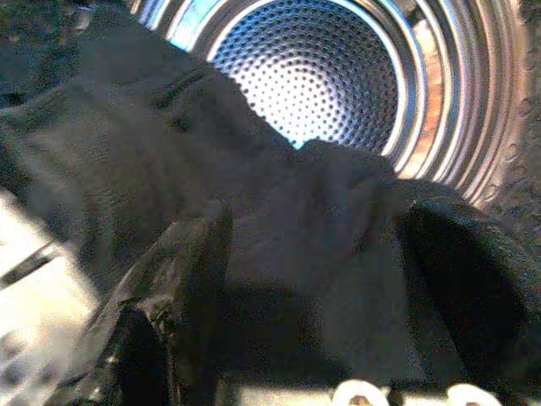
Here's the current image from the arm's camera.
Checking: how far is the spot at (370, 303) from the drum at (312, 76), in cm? That's roughly 48.9 centimetres.
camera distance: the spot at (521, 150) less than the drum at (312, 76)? Yes
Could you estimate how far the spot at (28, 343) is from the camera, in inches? 4.1 inches, roughly.
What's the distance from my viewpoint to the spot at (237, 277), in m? Approximately 0.094 metres.
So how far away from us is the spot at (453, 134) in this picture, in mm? Around 491 millimetres.
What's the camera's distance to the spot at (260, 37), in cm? Maybe 52.7 centimetres.
